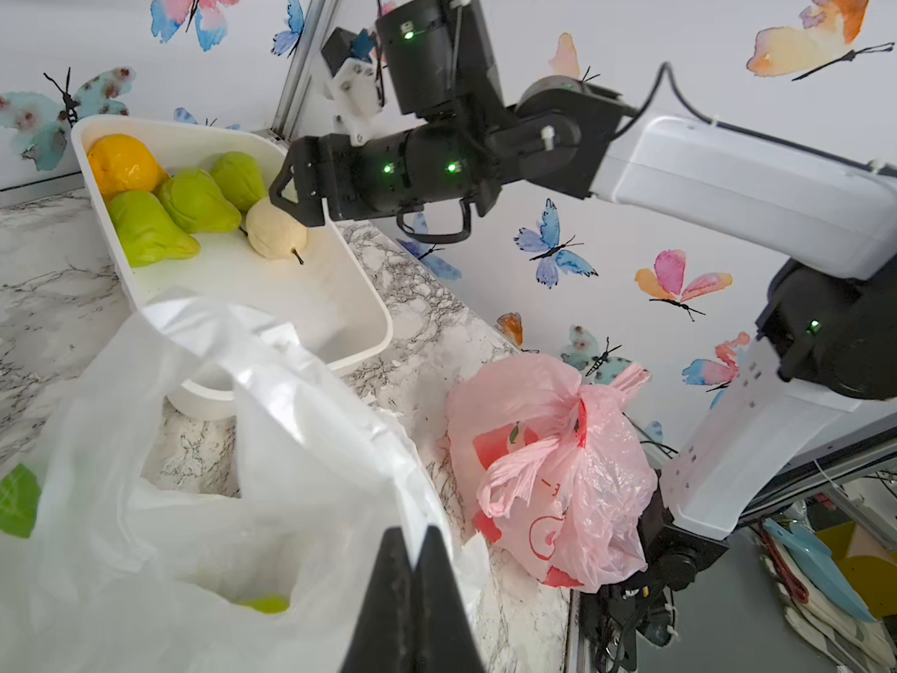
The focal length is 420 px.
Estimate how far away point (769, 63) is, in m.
0.498
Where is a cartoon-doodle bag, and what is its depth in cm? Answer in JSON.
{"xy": [555, 476], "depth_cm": 39.7}
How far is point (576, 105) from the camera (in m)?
0.241
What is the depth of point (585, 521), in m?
0.400
